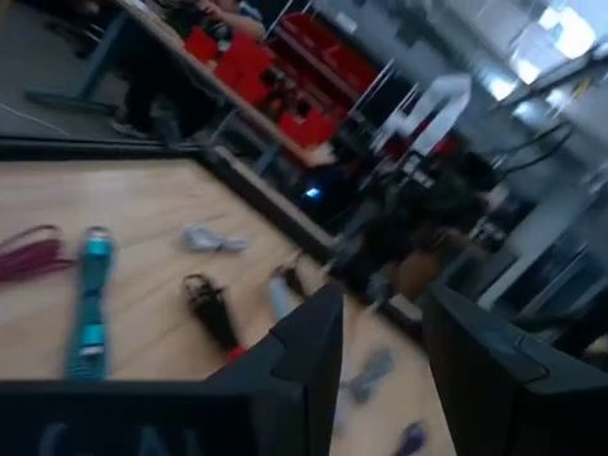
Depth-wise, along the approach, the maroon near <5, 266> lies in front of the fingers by 15.7 centimeters.
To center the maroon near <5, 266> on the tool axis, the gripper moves 24.8 centimeters to the left and 6.3 centimeters down.
